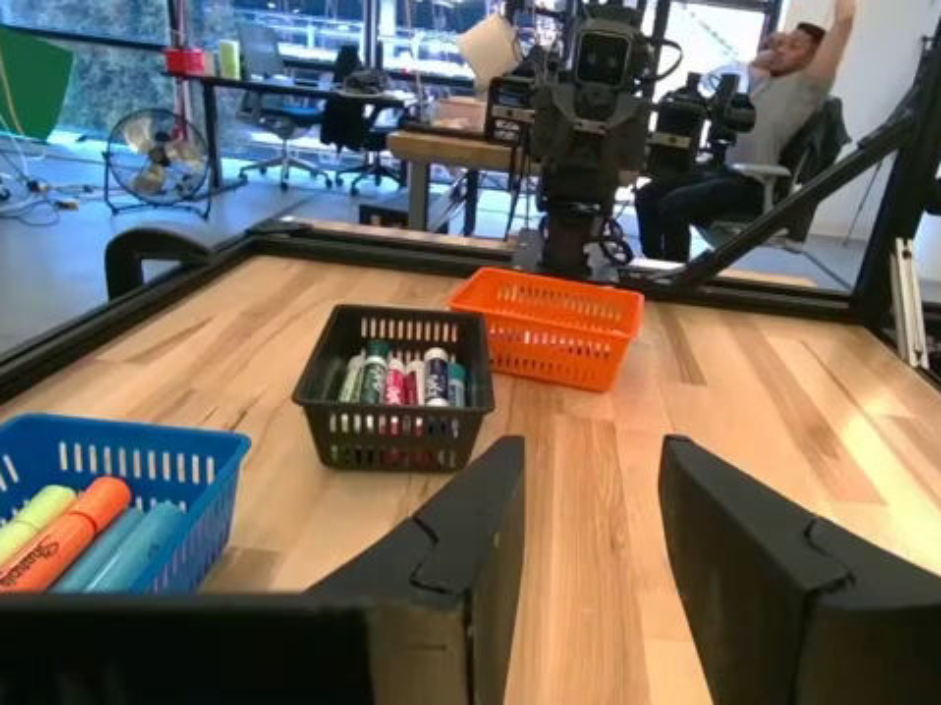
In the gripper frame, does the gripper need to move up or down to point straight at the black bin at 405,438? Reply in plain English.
For pointing at the black bin at 405,438, the required vertical shift in the gripper's frame is down.
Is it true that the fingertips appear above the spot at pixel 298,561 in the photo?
Yes.
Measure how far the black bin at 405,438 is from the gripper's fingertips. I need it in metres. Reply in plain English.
Measured at the fingertips, my distance to the black bin at 405,438 is 0.280 m.
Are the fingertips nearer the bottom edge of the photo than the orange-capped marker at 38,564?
No.
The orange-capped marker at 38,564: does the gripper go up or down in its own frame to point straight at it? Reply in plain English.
In the tool frame, the vertical direction toward the orange-capped marker at 38,564 is down.
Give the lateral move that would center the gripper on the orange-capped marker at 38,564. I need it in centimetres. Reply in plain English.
The side-to-side move that centers the gripper on the orange-capped marker at 38,564 is 20.6 cm left.
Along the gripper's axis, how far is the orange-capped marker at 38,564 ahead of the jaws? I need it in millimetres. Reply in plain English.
The approach-axis offset between the TCP and the orange-capped marker at 38,564 is 107 mm.
